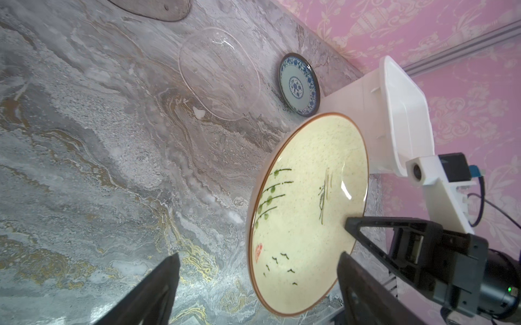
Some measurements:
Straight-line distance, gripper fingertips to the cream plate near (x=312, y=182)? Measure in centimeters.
12.1 cm
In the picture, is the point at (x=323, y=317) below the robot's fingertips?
yes
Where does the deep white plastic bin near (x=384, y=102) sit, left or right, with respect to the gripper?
right
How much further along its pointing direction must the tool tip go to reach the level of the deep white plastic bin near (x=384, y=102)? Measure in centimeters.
28.0 cm
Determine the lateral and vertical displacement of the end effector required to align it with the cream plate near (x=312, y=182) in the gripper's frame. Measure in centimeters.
right 6.0 cm, down 2.1 cm
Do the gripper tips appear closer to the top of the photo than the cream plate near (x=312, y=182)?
no
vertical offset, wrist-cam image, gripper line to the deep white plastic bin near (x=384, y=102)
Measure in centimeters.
up 2.5 cm
